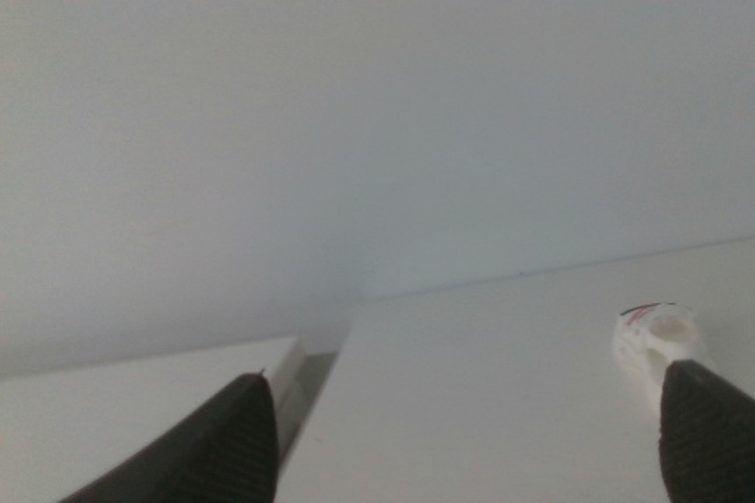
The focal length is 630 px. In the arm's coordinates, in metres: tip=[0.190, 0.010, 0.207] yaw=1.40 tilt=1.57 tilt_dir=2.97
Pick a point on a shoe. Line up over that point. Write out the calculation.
Shoe: pixel (657, 340)
Spot straight below the gripper: below the image
Offset right in the image ≈ 0.113 m
Offset up in the image ≈ 0.286 m
Image right, in the arm's axes = (cos(yaw), sin(yaw)) = (cos(1.40), sin(1.40)) = (0.170, 0.985)
Image up, in the arm's axes = (-sin(yaw), cos(yaw)) = (-0.985, 0.170)
Move = offset right · image right + offset up · image up = 0.113 · (0.170, 0.985) + 0.286 · (-0.985, 0.170) = (-0.262, 0.160) m
New position = tip + move = (0.190, 0.010) + (-0.262, 0.160) = (-0.072, 0.170) m
Distance to move = √((-0.262)² + 0.160²) = 0.307 m
Lined up before moving (within 0.02 m)? 0.307 ≥ 0.02, so no
